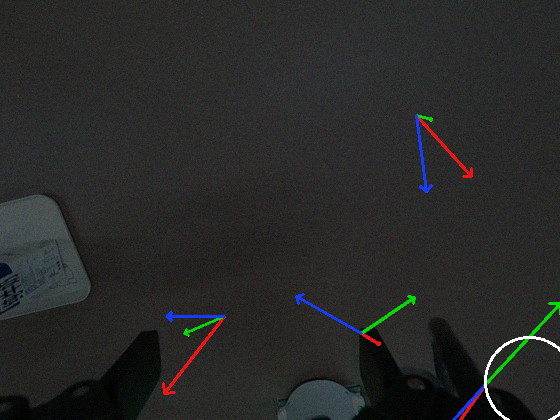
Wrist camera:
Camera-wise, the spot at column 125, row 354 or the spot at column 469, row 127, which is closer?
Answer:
The spot at column 125, row 354.
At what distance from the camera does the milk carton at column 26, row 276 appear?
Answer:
55.2 cm.
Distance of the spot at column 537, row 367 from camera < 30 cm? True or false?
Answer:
False.
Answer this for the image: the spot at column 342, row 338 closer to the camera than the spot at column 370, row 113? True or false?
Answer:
False.
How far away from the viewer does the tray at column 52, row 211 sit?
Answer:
61.3 cm.
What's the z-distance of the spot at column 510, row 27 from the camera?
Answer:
53.9 cm.
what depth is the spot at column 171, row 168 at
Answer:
60.0 cm.
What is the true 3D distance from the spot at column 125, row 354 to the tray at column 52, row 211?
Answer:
60.9 cm.
